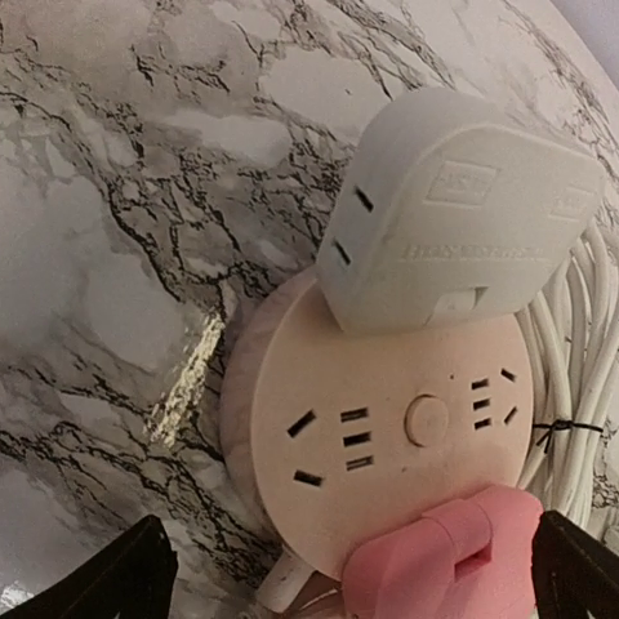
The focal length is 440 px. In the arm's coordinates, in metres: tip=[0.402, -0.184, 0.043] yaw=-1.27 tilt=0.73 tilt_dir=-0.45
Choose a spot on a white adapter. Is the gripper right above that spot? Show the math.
White adapter: pixel (455, 212)
Going straight down, the gripper lands at: (335, 533)
Gap right in the picture ≈ 0.012 m
Gap up in the picture ≈ 0.074 m
Picture right, in the arm's axes = (cos(yaw), sin(yaw)) = (cos(-1.27), sin(-1.27)) = (0.296, -0.955)
Picture up, in the arm's axes = (-sin(yaw), cos(yaw)) = (0.955, 0.296)
Move = gap right × picture right + gap up × picture up = 0.012 × (0.296, -0.955) + 0.074 × (0.955, 0.296) = (0.074, 0.010) m
New position = tip + move = (0.402, -0.184) + (0.074, 0.010) = (0.476, -0.174) m
Distance to move = √(0.074² + 0.010²) = 0.075 m
Lined up (within 0.02 m)? 0.075 ≥ 0.02, so no
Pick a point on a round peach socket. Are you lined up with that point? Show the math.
Round peach socket: pixel (379, 437)
Going straight down, the gripper lands at: (335, 533)
Gap right in the picture ≈ 0.013 m
Gap up in the picture ≈ 0.024 m
Picture right, in the arm's axes = (cos(yaw), sin(yaw)) = (cos(-1.27), sin(-1.27)) = (0.296, -0.955)
Picture up, in the arm's axes = (-sin(yaw), cos(yaw)) = (0.955, 0.296)
Move = gap right × picture right + gap up × picture up = 0.013 × (0.296, -0.955) + 0.024 × (0.955, 0.296) = (0.027, -0.005) m
New position = tip + move = (0.402, -0.184) + (0.027, -0.005) = (0.429, -0.189) m
Distance to move = √(0.027² + (-0.005)²) = 0.027 m
Lined up (within 0.02 m)? 0.027 ≥ 0.02, so no
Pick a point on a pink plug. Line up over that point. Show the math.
Pink plug: pixel (448, 568)
Going straight down, the gripper lands at: (335, 533)
Gap right in the picture ≈ 0.024 m
Gap up in the picture ≈ -0.011 m
Picture right, in the arm's axes = (cos(yaw), sin(yaw)) = (cos(-1.27), sin(-1.27)) = (0.296, -0.955)
Picture up, in the arm's axes = (-sin(yaw), cos(yaw)) = (0.955, 0.296)
Move = gap right × picture right + gap up × picture up = 0.024 × (0.296, -0.955) + (-0.011) × (0.955, 0.296) = (-0.003, -0.026) m
New position = tip + move = (0.402, -0.184) + (-0.003, -0.026) = (0.399, -0.210) m
Distance to move = √((-0.003)² + (-0.026)²) = 0.026 m
Lined up to begin with (within 0.02 m)? 0.026 ≥ 0.02, so no
